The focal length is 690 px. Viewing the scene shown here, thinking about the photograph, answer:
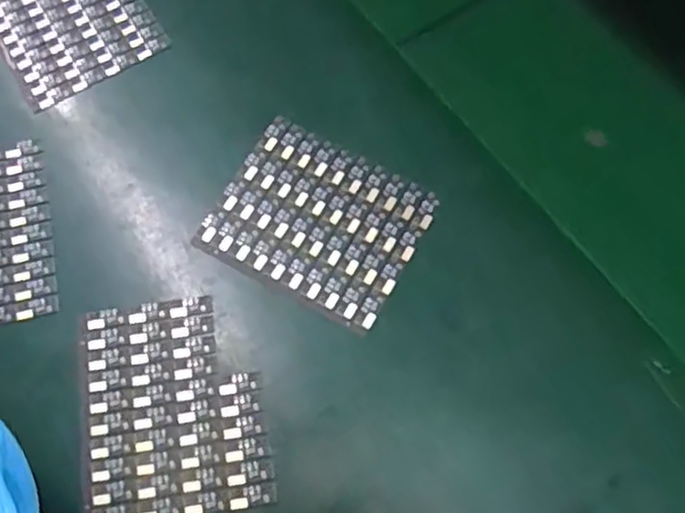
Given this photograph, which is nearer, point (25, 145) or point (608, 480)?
point (608, 480)

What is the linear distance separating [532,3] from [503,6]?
0.067ft

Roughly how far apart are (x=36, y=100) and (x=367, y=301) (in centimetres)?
20.8

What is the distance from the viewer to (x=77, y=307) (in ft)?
1.067

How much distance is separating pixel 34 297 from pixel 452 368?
0.203 m

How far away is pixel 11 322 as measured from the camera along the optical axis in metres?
0.322

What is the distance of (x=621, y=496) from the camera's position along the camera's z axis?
0.292m

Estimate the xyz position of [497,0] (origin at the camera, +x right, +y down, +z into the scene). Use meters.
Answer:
(0.092, -0.152, 0.418)

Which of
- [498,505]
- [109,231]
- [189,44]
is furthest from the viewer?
[189,44]

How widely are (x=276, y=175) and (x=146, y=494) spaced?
0.165 metres

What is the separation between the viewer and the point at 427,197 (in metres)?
0.351

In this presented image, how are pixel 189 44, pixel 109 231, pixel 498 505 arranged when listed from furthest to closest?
pixel 189 44
pixel 109 231
pixel 498 505

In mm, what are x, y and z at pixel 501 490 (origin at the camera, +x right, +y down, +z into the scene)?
(68, 100, 293)

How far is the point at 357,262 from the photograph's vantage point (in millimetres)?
337

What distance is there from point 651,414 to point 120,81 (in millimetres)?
315

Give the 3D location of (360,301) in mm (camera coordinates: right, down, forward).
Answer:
(9, 22, 329)

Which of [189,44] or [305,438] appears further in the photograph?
[189,44]

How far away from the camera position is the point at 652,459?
30.0 cm

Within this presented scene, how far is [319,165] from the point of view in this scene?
355mm

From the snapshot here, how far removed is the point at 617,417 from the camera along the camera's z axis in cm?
30.9

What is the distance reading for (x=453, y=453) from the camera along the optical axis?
0.301m

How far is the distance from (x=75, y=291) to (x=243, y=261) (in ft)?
0.271

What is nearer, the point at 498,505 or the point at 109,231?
the point at 498,505
